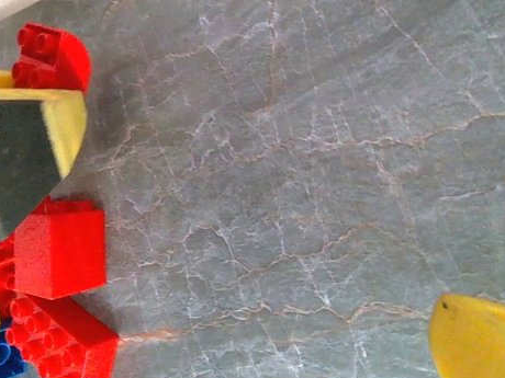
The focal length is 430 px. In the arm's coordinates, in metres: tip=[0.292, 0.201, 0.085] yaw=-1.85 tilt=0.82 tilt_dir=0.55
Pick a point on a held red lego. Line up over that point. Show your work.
Held red lego: pixel (48, 59)
Spot straight below the gripper: (337, 266)
Gap right in the image ≈ -0.114 m
Gap up in the image ≈ 0.084 m
Image right, in the arm's axes = (cos(yaw), sin(yaw)) = (cos(-1.85), sin(-1.85)) = (-0.276, -0.961)
Image up, in the arm's axes = (-sin(yaw), cos(yaw)) = (0.961, -0.276)
Move = gap right * image right + gap up * image up = -0.114 * (-0.276, -0.961) + 0.084 * (0.961, -0.276) = (0.112, 0.086) m
New position = tip + move = (0.292, 0.201) + (0.112, 0.086) = (0.404, 0.287) m
Distance to move = sqrt(0.112^2 + 0.086^2) = 0.141 m
Lined up already (within 0.02 m)? 0.141 >= 0.02, so no
